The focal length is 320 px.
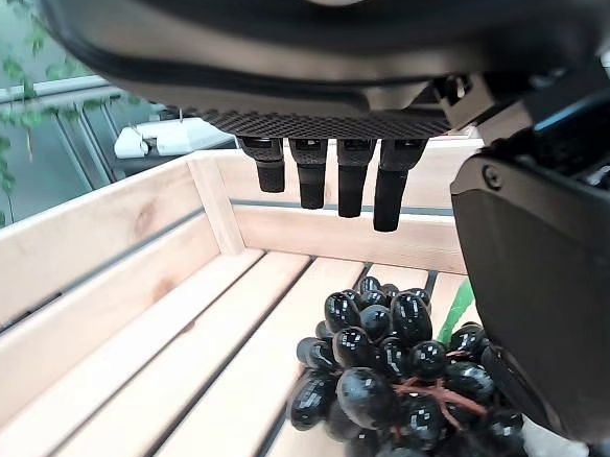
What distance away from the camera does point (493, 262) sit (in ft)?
0.273

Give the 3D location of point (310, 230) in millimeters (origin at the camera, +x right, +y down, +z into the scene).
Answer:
(7, 1, 361)

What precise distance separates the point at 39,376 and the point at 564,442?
343mm

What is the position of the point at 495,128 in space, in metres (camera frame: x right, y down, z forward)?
(0.043, -0.023, 0.070)

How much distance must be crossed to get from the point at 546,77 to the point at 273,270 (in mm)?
306

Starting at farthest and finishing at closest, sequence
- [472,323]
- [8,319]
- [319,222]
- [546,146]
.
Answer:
[319,222] > [8,319] > [472,323] > [546,146]

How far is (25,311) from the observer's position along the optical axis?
0.258m

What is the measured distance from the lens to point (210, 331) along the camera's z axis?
28.5cm

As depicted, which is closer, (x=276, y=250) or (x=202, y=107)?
(x=202, y=107)

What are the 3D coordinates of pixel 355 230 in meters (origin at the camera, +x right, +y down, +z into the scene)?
(0.055, 0.001, 0.337)

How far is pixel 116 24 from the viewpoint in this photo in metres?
0.052

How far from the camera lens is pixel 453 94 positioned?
0.068 metres

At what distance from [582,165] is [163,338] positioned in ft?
1.028

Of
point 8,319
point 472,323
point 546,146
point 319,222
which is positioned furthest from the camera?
point 319,222

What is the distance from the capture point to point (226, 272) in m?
0.362

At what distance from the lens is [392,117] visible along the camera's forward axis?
0.074 meters

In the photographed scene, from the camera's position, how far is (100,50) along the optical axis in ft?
0.184

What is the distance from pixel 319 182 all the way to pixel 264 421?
0.156 meters

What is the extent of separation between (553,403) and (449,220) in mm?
216

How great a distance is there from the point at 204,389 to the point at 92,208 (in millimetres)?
189

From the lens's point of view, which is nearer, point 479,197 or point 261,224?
point 479,197

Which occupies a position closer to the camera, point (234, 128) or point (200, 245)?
point (234, 128)

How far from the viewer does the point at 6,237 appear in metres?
0.249
